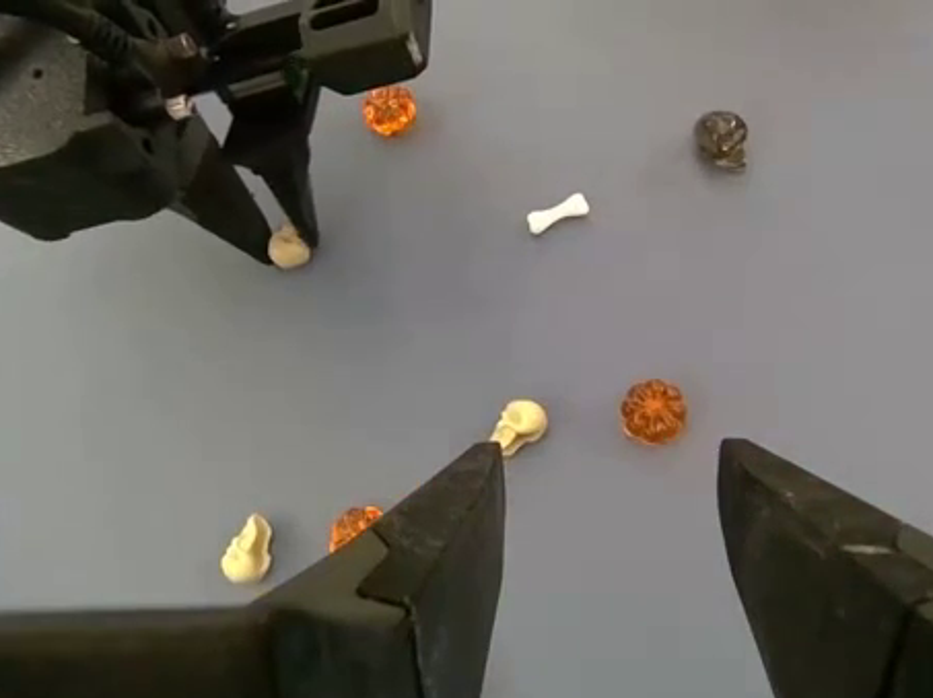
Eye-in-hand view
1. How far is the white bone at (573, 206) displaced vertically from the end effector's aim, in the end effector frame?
0.020 m up
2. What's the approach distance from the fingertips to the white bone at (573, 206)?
about 0.179 m
